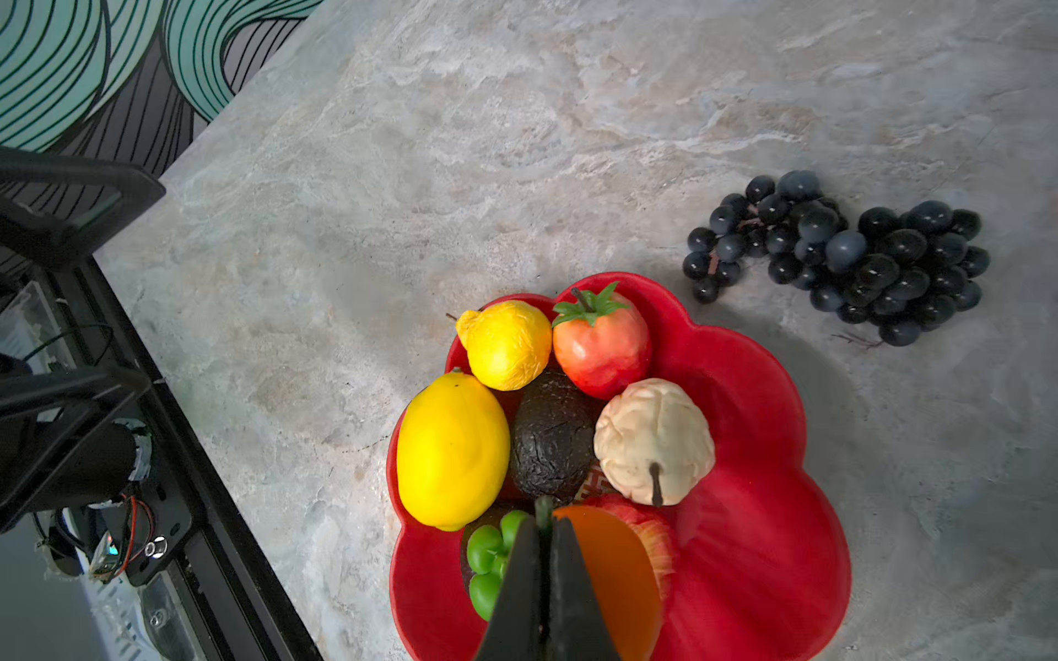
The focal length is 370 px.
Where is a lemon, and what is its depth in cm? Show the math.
Pixel: (505, 334)
Edges: (468, 356), (551, 334)
Size in pixels = sqrt((551 - 468)**2 + (356 - 334)**2) = 86 px
Real size ~ 5.1 cm
Distance from the camera = focal length * real size / size in pixels = 370 * 5.1 / 86 = 21.9 cm
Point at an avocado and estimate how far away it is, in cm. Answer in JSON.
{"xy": [552, 432], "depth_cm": 22.0}
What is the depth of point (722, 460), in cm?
23.2
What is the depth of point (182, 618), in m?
0.290
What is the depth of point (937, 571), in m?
0.211
